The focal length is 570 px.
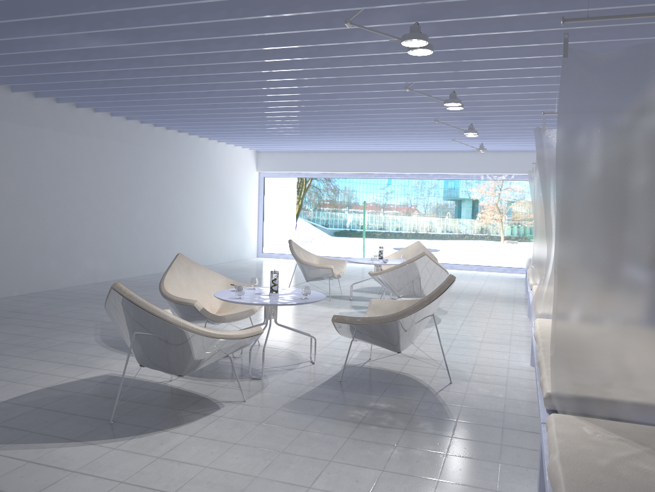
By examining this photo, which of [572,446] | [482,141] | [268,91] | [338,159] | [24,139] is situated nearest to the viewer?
[572,446]

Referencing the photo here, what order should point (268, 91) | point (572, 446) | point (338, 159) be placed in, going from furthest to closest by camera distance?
point (338, 159) > point (268, 91) > point (572, 446)

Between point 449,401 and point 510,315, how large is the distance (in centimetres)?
343

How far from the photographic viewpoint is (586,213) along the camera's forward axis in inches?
90.8

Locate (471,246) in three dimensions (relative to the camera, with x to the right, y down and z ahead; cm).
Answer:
(340, 1, 1338)

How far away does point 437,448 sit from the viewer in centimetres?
285

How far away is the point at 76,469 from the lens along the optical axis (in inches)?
98.4

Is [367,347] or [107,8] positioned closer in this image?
[107,8]

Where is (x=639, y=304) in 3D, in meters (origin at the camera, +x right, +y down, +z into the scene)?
(1.24, 0.23, 2.26)

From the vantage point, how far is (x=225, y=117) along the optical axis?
822cm

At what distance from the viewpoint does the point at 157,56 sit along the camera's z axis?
5.30m

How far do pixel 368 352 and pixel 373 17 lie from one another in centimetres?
259

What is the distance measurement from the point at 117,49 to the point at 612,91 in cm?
424

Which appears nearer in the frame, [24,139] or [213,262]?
[24,139]

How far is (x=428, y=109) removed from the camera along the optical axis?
728 cm

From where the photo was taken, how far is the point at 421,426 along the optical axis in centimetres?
313

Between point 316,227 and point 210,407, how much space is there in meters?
11.4

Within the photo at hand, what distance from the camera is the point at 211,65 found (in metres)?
5.52

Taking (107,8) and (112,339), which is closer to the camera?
(107,8)

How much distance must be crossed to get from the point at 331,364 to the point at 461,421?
1.34 metres

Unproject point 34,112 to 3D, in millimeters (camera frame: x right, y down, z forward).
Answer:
(-3678, -1676, 7129)

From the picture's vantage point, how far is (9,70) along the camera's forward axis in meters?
5.88

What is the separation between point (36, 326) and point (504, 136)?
7.37m
